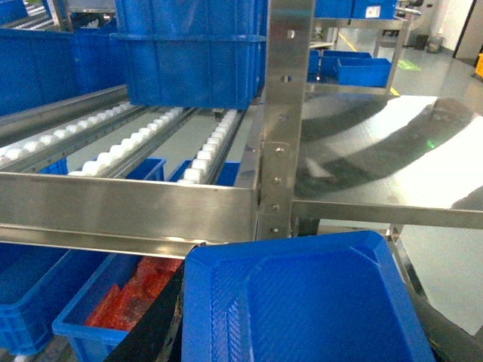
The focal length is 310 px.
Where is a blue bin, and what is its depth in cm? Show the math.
Location: (315, 298)
Opposite edges: (184, 296), (408, 296)
Apparent size = 408 - 184 = 224 px
Physical size ≈ 4.7 cm
Depth = focal length · physical size / apparent size = 310 · 4.7 / 224 = 6.5 cm
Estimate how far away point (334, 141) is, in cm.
71.1
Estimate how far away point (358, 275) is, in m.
0.06
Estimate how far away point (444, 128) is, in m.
0.79
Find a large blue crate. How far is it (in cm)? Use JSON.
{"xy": [53, 277], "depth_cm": 74.0}
